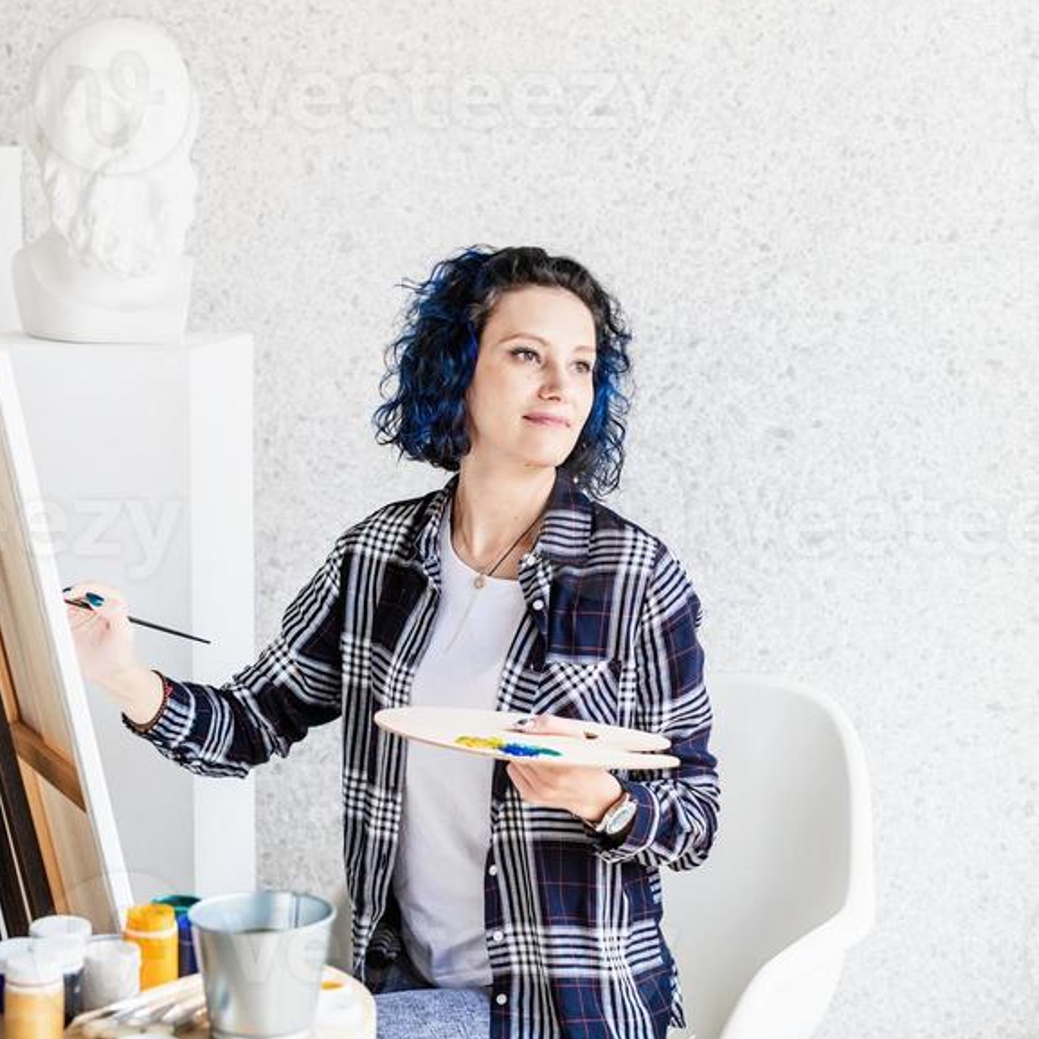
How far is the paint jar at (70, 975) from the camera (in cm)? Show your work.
Edges: (47, 934), (75, 1017)
Real size ≈ 6.8 cm
Size in pixels = √((75 − 47)² + (1017 − 934)²) = 88 px
Focal length ≈ 1870 px
Depth = focal length × real size / size in pixels = 1870 × 6.8 / 88 = 144.5 cm
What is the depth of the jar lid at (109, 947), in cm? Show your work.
Edges: (86, 948), (140, 949)
Real size ≈ 4.2 cm
Size in pixels = √((140 − 86)² + (949 − 948)²) = 54 px
Depth = focal length × real size / size in pixels = 1870 × 4.2 / 54 = 145.4 cm
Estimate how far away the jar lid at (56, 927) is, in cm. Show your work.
Edges: (29, 924), (92, 933)
Real size ≈ 5.1 cm
Size in pixels = √((92 − 29)² + (933 − 924)²) = 64 px
Depth = focal length × real size / size in pixels = 1870 × 5.1 / 64 = 149.0 cm
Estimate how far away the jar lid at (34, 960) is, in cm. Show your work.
Edges: (4, 963), (64, 963)
Real size ≈ 4.5 cm
Size in pixels = 64 − 4 = 60 px
Depth = focal length × real size / size in pixels = 1870 × 4.5 / 60 = 140.2 cm
